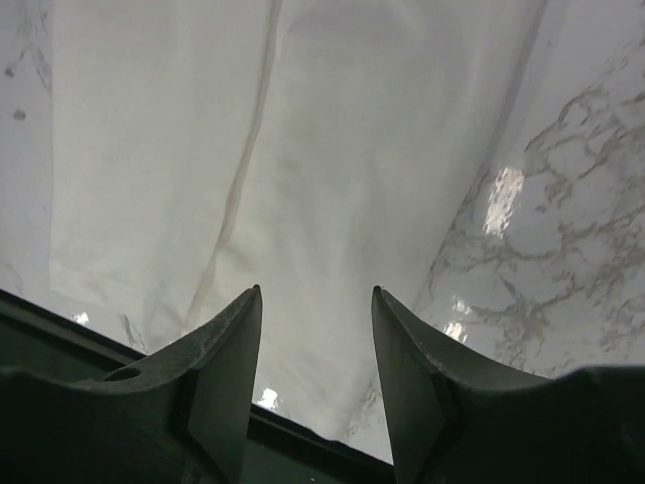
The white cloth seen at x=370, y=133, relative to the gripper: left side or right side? Right
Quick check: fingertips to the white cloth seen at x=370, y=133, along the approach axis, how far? 3.0 in
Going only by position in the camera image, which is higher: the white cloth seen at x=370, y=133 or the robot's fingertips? The white cloth seen at x=370, y=133
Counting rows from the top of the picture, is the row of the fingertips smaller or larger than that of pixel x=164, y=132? Larger
